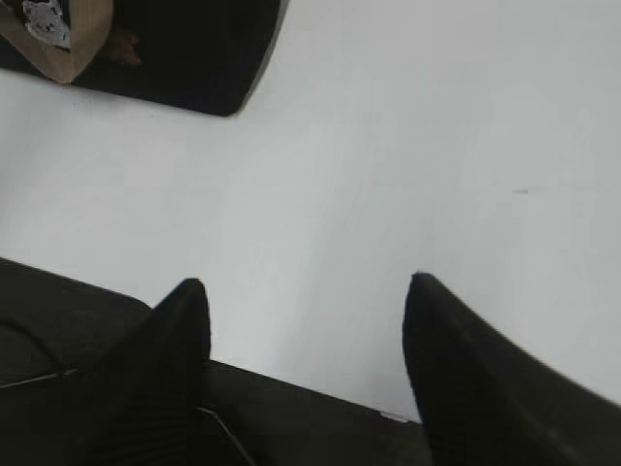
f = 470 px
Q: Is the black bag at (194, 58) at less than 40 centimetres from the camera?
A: Yes.
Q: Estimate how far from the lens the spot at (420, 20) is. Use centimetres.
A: 40.8 centimetres.
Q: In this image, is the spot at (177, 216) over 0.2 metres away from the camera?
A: Yes.
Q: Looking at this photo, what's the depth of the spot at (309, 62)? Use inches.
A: 15.6 inches.
